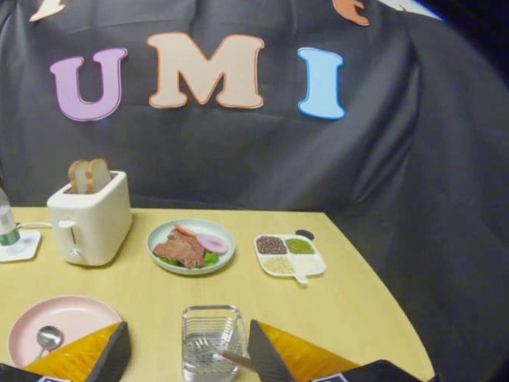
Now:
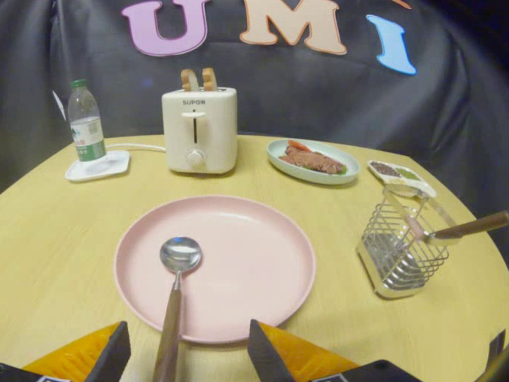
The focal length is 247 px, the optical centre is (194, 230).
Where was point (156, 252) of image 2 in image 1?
[35, 335]
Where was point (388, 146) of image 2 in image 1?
[300, 205]
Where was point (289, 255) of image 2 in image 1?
hidden
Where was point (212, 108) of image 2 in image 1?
[82, 217]
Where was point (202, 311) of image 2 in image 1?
hidden
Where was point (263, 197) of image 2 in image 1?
[127, 288]
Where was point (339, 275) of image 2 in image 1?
[158, 367]
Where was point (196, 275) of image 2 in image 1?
hidden
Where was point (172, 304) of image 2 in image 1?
hidden
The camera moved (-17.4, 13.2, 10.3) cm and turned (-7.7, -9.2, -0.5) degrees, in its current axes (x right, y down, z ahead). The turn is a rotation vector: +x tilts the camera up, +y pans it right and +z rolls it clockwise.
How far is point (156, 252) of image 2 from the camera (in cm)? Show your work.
Same point in image 1: (35, 335)
Lens distortion: too large to triangulate
Estimated depth ≈ 28.7 cm
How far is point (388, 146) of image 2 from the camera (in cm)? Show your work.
Same point in image 1: (300, 205)
Lens distortion: too large to triangulate
Estimated depth ≈ 62.7 cm
